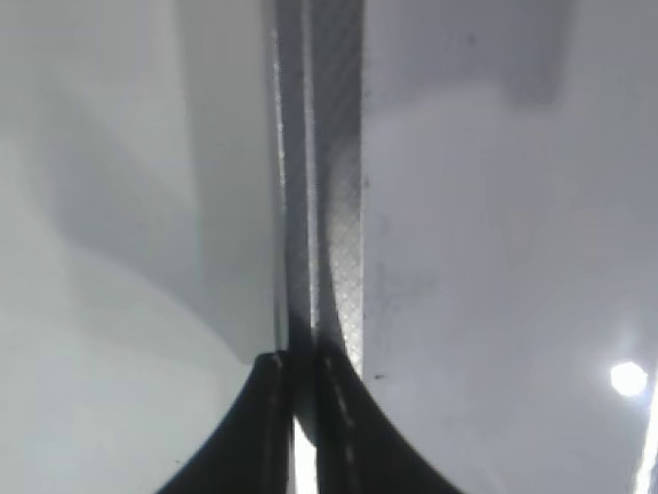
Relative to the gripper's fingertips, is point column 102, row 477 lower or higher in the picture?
lower
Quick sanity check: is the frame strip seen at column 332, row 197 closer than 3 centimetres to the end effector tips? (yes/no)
no
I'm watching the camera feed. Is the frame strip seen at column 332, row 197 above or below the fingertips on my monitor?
above
